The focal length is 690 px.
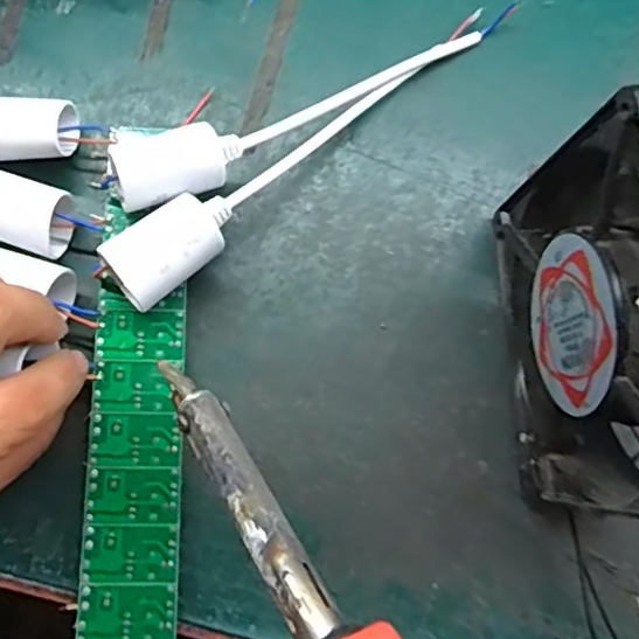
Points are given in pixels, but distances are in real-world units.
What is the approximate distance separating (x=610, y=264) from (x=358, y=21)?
18.0 centimetres

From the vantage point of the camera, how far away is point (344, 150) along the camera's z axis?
1.045ft

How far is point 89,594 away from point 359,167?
8.13 inches

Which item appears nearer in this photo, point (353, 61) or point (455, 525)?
point (455, 525)

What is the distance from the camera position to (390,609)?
11.16 inches

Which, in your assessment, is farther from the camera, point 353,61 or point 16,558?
point 353,61

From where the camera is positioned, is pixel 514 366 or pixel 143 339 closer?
pixel 143 339

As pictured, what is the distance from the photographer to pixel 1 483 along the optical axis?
0.252m

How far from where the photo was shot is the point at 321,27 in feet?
1.073

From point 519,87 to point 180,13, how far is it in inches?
6.55

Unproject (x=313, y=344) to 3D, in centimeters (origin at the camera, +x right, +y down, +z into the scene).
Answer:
(-0.4, 0.9, 29.8)

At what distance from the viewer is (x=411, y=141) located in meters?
0.322

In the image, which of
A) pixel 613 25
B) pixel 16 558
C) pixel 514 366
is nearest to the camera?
pixel 16 558

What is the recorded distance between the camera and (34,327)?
0.230 metres

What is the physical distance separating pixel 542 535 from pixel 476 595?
3.5 cm

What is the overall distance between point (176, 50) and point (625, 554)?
288 millimetres

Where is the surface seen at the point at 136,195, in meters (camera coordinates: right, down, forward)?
(-0.073, -0.050, 0.266)

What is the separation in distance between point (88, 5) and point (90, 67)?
35 millimetres

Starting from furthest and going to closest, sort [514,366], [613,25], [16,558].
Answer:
1. [613,25]
2. [514,366]
3. [16,558]

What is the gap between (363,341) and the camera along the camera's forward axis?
0.985 feet

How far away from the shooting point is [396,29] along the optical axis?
33.0 cm

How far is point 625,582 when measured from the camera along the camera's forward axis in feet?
0.973

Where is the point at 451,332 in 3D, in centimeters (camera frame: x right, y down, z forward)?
(5.5, 0.4, 30.7)
